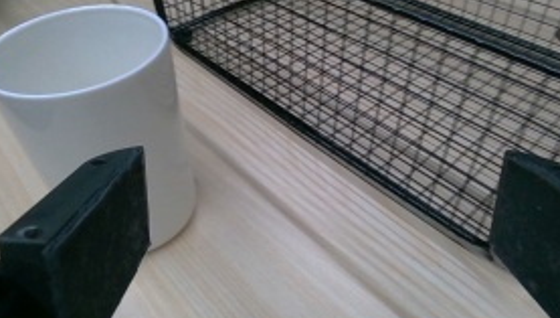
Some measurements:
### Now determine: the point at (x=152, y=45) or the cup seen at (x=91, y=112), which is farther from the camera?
The point at (x=152, y=45).

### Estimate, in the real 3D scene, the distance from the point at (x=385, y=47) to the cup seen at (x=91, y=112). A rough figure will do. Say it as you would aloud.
Twenty-seven centimetres.

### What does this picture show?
A white cup and a black wire mesh basket sit on a light wooden surface, with dark gripper fingers at the left and right edges.

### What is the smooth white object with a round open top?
It is a white cup.

